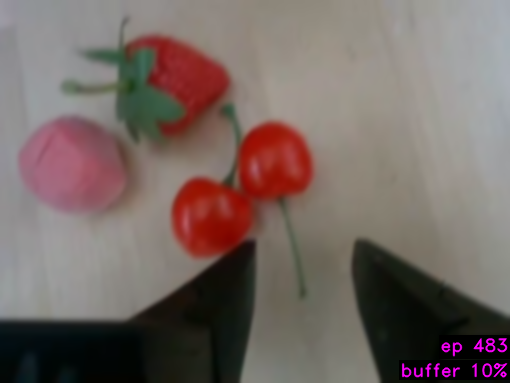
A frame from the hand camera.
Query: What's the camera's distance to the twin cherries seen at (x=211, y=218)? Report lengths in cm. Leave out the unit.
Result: 10.4
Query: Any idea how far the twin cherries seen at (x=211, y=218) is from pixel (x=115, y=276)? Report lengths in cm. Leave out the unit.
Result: 4.8
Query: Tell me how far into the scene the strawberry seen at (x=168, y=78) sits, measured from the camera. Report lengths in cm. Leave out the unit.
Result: 10.4
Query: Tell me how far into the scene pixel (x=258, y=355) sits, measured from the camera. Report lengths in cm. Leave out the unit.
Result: 11.5
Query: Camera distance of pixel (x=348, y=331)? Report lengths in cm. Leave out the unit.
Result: 11.2
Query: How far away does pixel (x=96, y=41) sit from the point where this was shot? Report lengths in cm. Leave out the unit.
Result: 13.8
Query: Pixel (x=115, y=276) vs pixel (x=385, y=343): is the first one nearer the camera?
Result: no
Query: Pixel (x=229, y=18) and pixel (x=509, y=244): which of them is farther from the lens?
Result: pixel (x=229, y=18)
